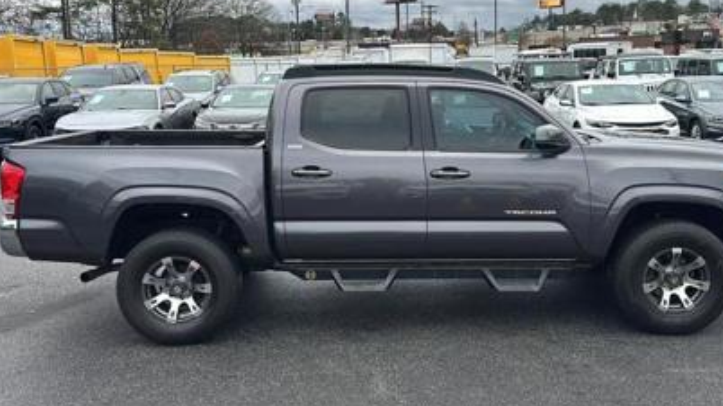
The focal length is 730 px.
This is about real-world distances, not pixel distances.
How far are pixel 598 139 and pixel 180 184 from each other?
9.39ft

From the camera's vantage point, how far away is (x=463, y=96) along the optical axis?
4.87 m

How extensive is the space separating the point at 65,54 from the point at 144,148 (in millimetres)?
28546

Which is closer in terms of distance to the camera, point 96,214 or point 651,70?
point 96,214

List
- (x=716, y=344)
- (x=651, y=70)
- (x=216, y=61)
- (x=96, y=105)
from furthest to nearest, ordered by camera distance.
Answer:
(x=216, y=61) > (x=651, y=70) > (x=96, y=105) > (x=716, y=344)

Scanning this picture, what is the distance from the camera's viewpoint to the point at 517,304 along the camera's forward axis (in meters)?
5.58

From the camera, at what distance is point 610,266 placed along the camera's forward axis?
4918 mm

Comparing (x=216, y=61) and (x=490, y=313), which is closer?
(x=490, y=313)

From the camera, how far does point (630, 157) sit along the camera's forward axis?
15.6ft

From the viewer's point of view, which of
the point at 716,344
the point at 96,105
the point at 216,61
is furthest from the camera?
the point at 216,61

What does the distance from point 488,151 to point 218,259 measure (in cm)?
191

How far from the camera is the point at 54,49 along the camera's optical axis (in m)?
29.6

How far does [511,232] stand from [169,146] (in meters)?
2.40

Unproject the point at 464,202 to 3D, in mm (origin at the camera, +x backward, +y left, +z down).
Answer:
(-4691, -672, -7)

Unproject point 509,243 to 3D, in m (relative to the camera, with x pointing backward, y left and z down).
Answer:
(-4.73, -0.97, 0.26)

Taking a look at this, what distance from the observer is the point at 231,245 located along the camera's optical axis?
513 cm

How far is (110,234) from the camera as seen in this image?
4830 mm

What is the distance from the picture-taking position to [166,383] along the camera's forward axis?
175 inches

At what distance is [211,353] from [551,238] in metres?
2.34

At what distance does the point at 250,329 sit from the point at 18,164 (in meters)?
1.88

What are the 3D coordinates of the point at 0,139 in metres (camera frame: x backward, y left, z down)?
(-13.92, 6.69, -1.20)

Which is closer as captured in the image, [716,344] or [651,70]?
[716,344]

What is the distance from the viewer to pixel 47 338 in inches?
206
